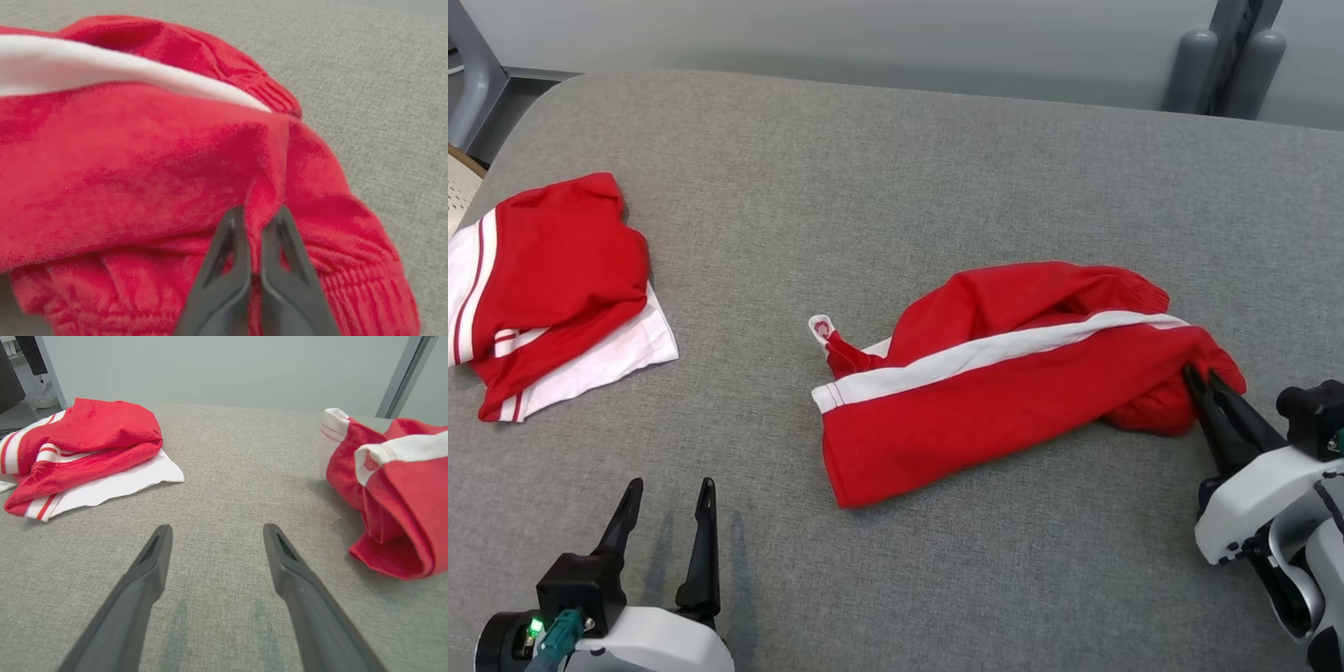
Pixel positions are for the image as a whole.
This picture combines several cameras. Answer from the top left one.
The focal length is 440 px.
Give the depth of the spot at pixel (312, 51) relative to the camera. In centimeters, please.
It's 23.8 centimeters away.
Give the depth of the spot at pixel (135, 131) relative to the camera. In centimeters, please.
It's 11.4 centimeters away.
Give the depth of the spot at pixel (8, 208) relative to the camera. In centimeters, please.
It's 11.7 centimeters away.
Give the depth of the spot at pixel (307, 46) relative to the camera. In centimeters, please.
It's 24.4 centimeters away.
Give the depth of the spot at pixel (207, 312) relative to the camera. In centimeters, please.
It's 7.3 centimeters away.
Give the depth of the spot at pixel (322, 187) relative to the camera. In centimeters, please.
It's 11.5 centimeters away.
